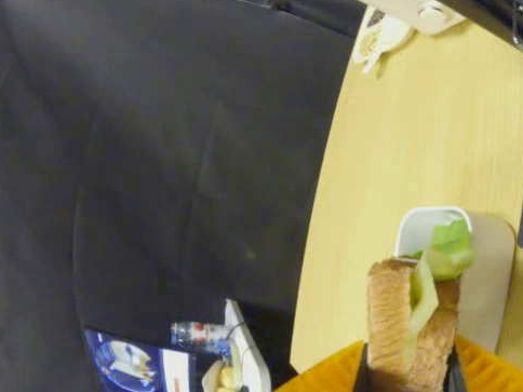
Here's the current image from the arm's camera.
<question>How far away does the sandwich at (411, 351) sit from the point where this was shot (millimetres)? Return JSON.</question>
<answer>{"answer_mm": 102}</answer>
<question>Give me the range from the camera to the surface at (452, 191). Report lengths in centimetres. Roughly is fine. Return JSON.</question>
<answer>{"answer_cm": 24}</answer>
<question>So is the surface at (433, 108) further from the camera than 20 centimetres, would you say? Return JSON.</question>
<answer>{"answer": true}</answer>
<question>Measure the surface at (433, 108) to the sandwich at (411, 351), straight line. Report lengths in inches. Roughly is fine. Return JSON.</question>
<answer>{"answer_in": 11}</answer>
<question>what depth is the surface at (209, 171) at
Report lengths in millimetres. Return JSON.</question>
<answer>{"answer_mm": 959}</answer>
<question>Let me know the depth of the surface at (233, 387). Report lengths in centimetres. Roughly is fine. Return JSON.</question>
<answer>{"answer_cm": 82}</answer>
